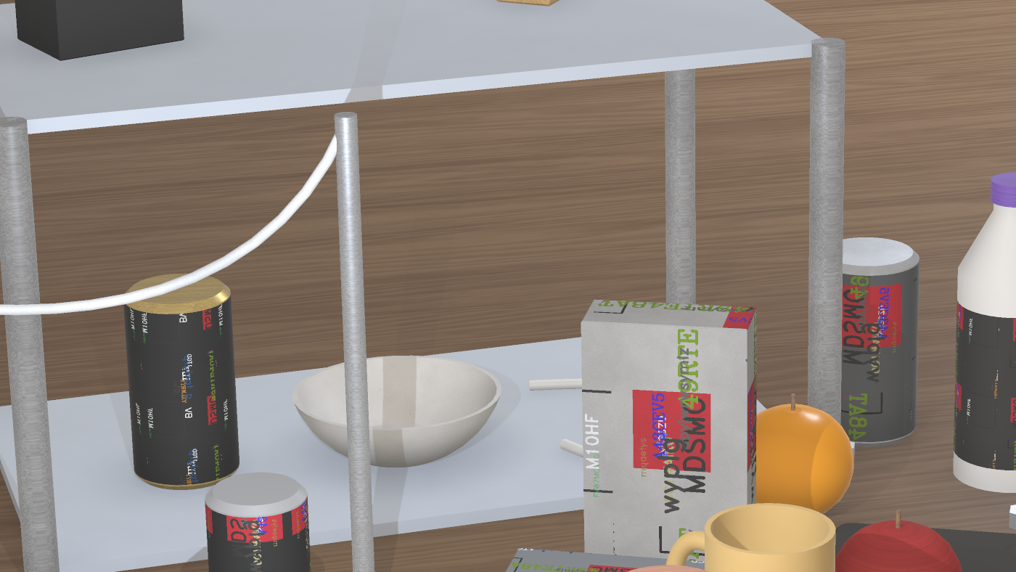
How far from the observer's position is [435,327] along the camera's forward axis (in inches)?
91.64

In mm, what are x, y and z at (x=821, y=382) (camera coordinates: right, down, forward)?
(193, 60, 2017)

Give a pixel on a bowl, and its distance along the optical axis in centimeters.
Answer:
(403, 407), 212.3 centimeters

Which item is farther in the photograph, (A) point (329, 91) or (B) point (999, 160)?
(B) point (999, 160)

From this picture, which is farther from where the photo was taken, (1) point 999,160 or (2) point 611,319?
(1) point 999,160

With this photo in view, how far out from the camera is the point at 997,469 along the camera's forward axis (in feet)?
6.608

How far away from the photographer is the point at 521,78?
1.910 meters

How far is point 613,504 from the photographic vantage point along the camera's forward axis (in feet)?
6.148

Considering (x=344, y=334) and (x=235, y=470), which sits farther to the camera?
(x=235, y=470)

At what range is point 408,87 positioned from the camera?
1.892 m

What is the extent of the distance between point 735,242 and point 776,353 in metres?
0.245

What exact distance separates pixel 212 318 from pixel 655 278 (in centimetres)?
50.9

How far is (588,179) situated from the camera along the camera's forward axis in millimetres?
2655

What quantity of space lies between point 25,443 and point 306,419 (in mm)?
222

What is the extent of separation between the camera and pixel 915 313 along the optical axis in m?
2.080

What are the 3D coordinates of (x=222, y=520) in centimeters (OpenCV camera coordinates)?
(-14.7, 12.0, 168.3)

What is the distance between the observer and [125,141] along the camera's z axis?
2787 mm

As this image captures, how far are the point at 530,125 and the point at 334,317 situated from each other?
1.648ft
